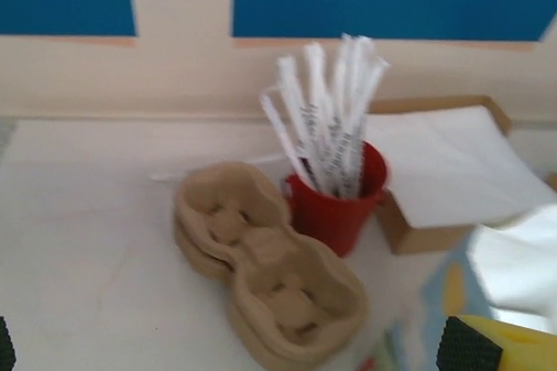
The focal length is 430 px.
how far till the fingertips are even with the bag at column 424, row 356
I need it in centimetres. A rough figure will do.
12cm
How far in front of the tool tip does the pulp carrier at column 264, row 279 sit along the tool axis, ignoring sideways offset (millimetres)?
253mm
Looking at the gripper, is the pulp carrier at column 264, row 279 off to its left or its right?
Right
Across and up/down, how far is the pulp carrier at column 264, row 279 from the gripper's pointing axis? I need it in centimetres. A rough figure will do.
Right 4cm and down 19cm
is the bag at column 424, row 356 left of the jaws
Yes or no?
No
